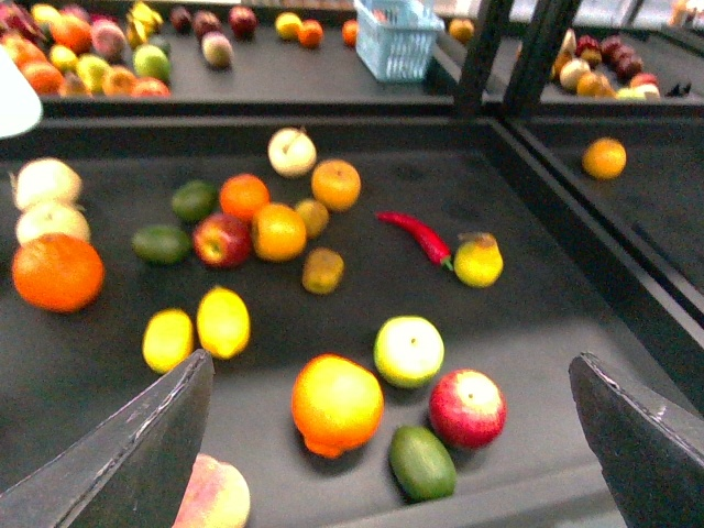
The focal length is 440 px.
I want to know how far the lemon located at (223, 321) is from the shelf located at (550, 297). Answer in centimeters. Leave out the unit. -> 49.7
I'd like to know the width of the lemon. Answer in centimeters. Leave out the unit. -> 6.4
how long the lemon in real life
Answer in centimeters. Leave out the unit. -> 9.2
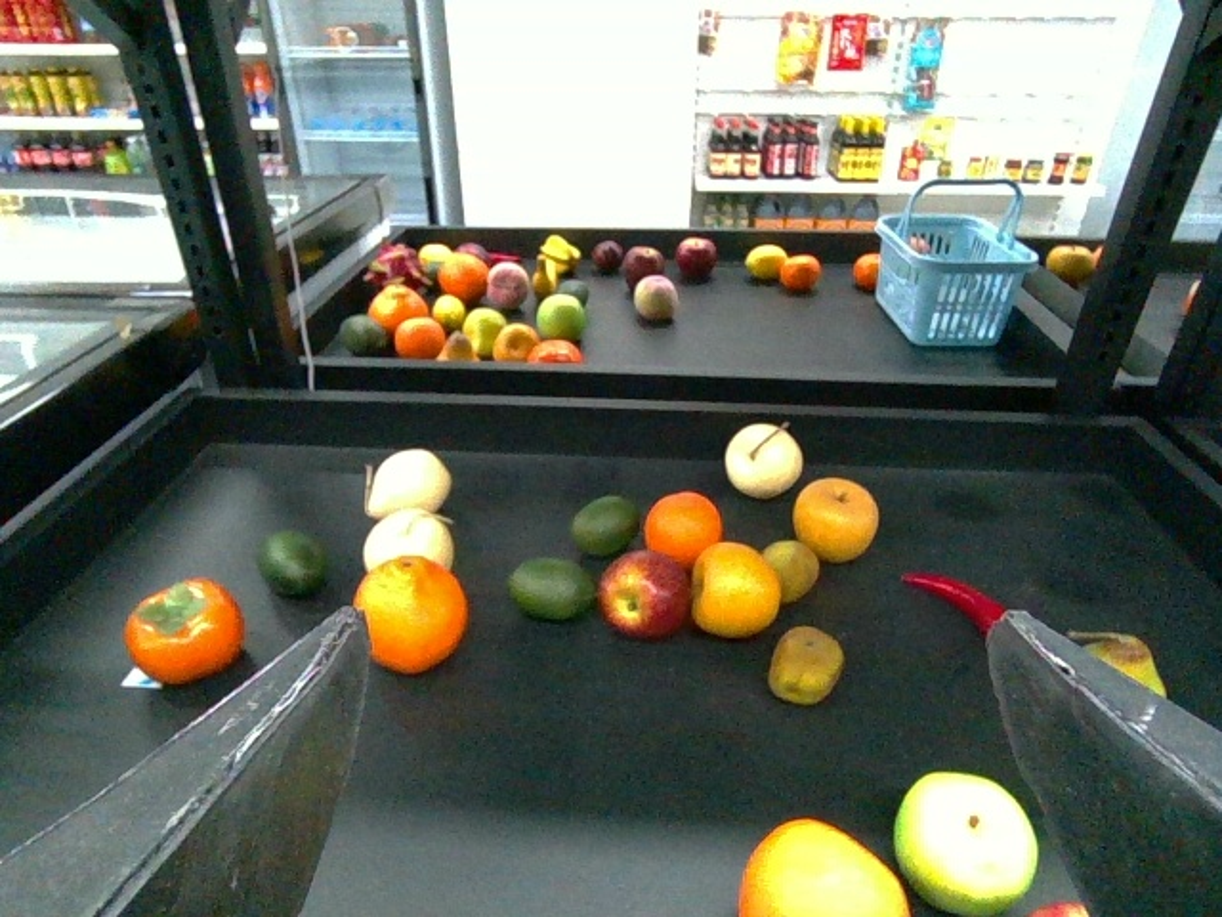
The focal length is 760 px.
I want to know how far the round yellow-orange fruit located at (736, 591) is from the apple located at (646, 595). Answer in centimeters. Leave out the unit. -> 8.0
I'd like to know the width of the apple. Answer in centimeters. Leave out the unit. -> 8.3
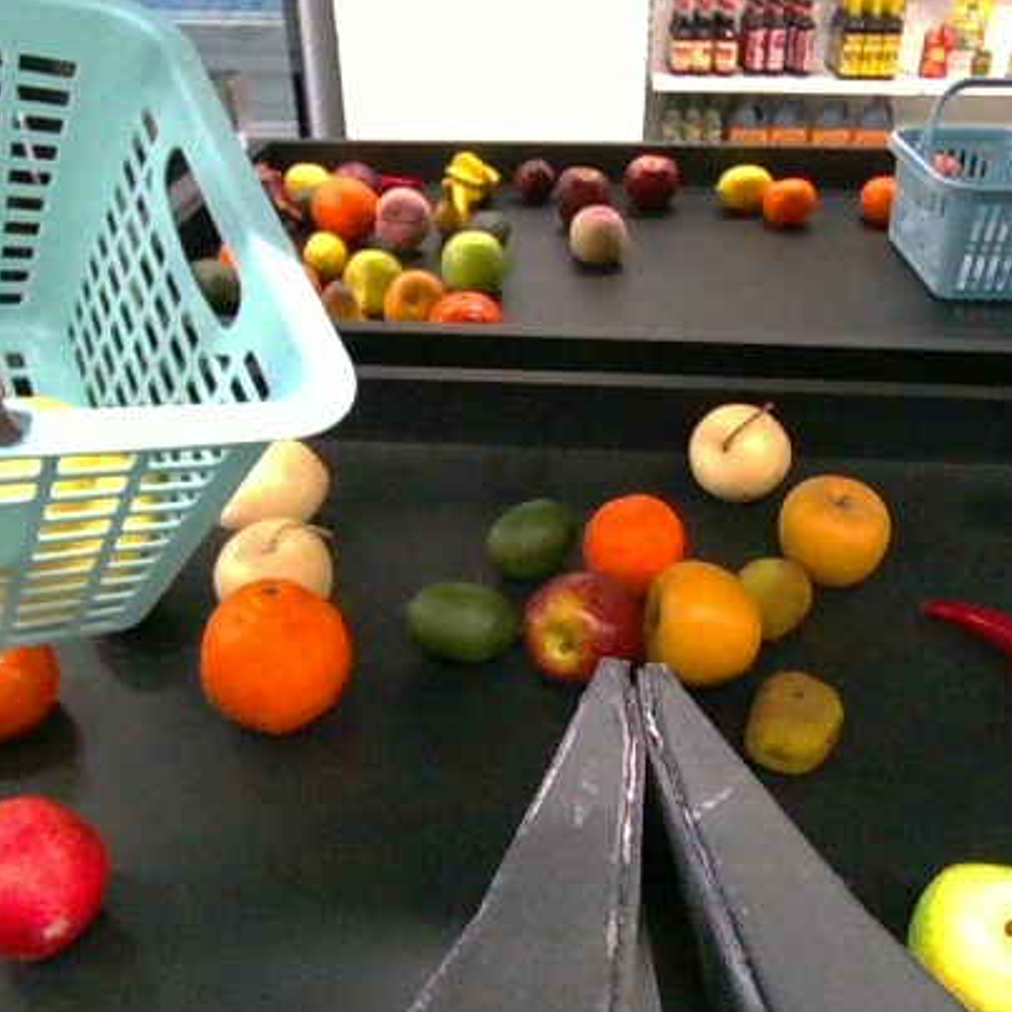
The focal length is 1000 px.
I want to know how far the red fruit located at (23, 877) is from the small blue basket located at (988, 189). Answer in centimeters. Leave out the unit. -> 132.0
